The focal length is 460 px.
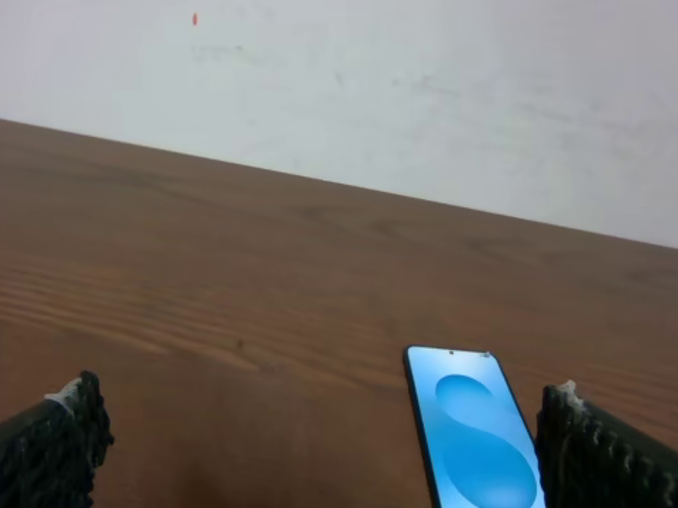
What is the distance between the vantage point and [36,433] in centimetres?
7.5

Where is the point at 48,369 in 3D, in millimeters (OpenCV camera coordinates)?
(-183, 73, 283)

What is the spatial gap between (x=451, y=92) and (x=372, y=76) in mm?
96

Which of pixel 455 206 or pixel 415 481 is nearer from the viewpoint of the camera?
pixel 415 481

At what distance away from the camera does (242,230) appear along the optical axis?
468mm

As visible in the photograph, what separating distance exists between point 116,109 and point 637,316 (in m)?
0.646

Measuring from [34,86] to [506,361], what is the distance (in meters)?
0.630

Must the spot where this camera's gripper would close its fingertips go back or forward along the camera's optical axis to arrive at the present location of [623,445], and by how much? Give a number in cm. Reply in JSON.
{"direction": "back", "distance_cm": 2.1}

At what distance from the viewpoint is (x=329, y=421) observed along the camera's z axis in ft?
0.958

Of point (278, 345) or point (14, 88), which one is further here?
point (14, 88)

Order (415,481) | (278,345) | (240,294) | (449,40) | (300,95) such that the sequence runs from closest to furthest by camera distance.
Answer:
1. (415,481)
2. (278,345)
3. (240,294)
4. (449,40)
5. (300,95)

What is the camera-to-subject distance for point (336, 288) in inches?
16.31

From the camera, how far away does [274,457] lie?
26.3cm

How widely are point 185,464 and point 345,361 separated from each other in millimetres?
131

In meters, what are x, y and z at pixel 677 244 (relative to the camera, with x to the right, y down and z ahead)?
(0.471, -0.013, 0.645)

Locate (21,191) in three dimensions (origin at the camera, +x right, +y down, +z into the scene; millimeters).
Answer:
(-322, -64, 454)

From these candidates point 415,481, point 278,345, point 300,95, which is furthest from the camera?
point 300,95

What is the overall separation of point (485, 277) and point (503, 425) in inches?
7.99

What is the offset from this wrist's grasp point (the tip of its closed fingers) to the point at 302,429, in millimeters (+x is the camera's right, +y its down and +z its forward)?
(-19, 75, 187)

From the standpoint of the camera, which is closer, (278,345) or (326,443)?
(326,443)

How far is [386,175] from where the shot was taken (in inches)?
23.84

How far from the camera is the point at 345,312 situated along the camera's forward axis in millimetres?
387

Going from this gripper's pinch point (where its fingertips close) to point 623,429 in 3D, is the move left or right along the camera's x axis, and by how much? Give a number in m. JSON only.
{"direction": "right", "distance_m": 0.051}

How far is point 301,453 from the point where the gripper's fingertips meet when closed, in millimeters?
193

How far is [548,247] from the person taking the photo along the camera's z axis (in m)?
0.569

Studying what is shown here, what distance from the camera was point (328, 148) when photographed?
59.0 centimetres

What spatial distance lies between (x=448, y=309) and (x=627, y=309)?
206mm
